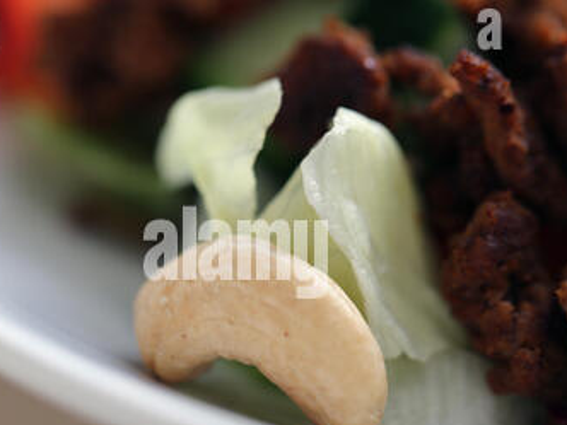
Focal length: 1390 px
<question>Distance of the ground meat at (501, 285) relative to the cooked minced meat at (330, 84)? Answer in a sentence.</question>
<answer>The straight-line distance between the cooked minced meat at (330, 84) and the ground meat at (501, 285) is 2.8cm.</answer>
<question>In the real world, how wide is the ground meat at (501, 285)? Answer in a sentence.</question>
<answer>The real-world width of the ground meat at (501, 285) is close to 1.0cm.</answer>
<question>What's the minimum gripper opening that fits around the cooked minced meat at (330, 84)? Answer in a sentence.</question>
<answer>The cooked minced meat at (330, 84) measures 1.2cm across.</answer>
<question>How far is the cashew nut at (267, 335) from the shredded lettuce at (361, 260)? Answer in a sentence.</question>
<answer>The estimated distance from the shredded lettuce at (361, 260) to the cashew nut at (267, 335) is 1.4cm.</answer>
